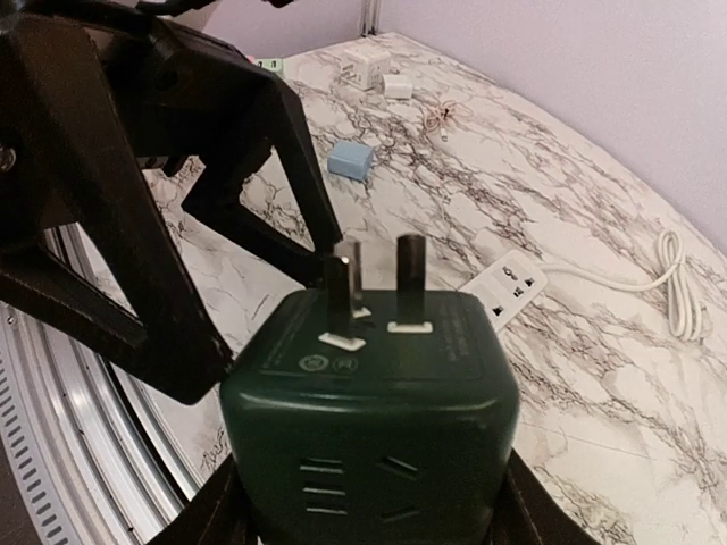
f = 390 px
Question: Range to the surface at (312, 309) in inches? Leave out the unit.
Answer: 3.5

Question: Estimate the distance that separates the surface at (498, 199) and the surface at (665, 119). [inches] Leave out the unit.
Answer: 13.5

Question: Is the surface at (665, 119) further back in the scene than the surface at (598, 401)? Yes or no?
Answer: Yes

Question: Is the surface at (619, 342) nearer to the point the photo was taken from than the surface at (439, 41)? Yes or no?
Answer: Yes

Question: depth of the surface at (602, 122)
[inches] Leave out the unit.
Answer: 21.0

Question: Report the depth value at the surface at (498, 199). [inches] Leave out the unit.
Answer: 17.4

